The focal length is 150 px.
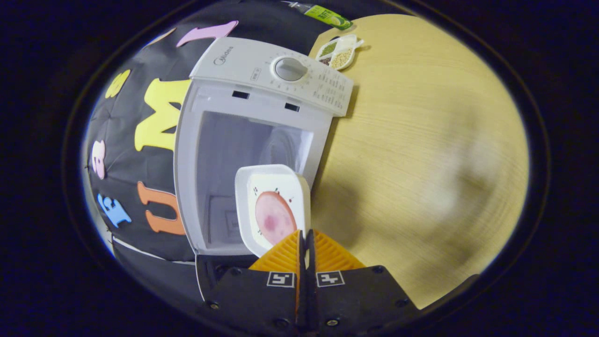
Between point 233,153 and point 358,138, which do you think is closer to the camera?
point 358,138

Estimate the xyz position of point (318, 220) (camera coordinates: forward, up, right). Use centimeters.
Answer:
(28.6, -11.3, 3.5)

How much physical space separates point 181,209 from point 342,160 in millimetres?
302

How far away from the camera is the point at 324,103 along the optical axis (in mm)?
194

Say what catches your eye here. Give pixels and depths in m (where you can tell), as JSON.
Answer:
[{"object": "door", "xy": [210, 276]}, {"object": "white food tray", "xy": [273, 208], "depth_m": 0.183}, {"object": "microwave oven", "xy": [262, 135]}]

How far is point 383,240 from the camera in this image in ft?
0.53

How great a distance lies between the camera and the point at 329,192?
0.884 ft

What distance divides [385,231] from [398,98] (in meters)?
0.21

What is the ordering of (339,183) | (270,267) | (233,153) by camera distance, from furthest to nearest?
(233,153)
(339,183)
(270,267)

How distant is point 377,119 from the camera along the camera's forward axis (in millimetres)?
189

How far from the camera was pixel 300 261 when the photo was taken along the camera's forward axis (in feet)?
0.28

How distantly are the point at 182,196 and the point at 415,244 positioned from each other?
34.6 centimetres

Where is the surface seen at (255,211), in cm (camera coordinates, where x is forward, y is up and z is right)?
(21.9, -7.1, -7.1)

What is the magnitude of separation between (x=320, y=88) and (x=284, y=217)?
0.665ft

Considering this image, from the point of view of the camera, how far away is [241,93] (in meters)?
0.16

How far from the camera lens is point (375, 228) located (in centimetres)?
17.7

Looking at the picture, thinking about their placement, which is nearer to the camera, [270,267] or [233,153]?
[270,267]

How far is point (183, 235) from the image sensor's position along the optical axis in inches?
22.53
